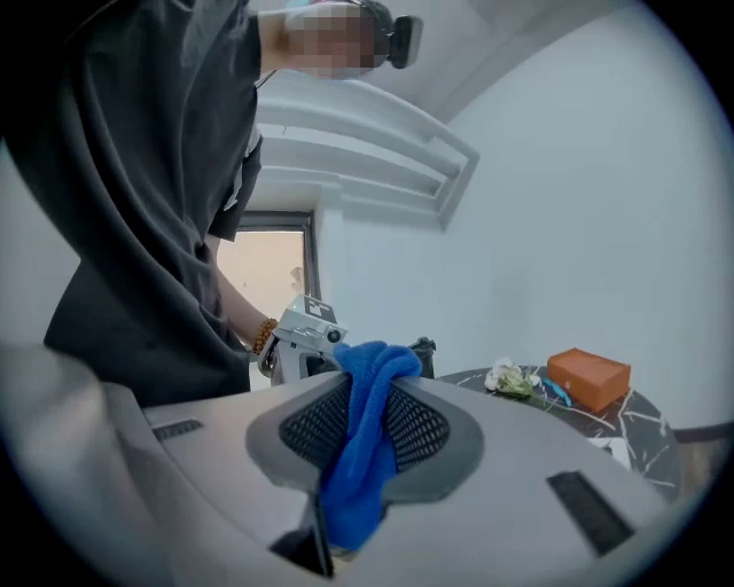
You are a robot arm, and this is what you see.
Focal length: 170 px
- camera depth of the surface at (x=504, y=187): 876 mm
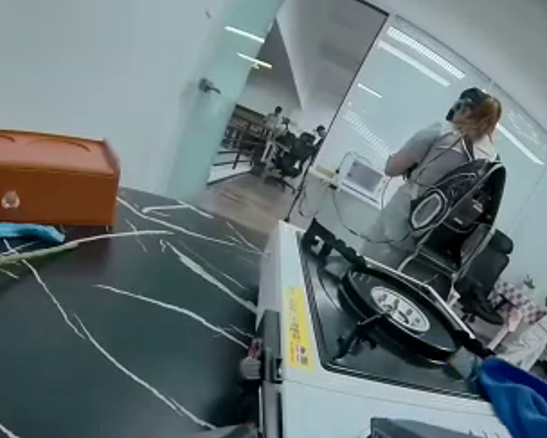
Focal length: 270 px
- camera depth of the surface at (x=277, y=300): 177 mm
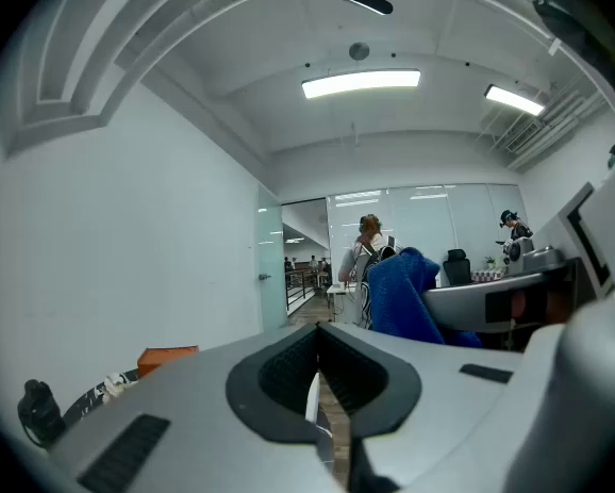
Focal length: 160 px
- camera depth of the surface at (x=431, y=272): 107 mm
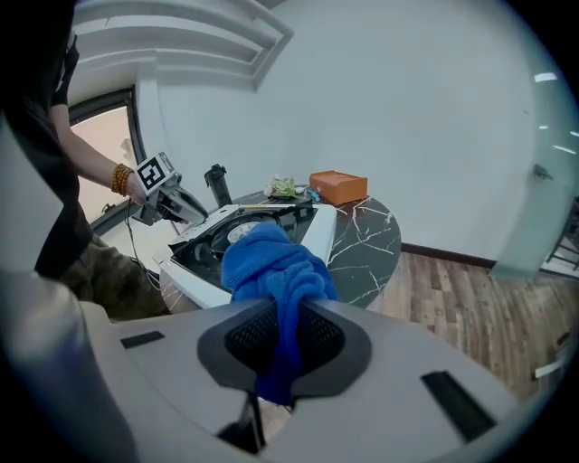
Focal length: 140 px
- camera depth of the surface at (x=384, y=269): 211 mm
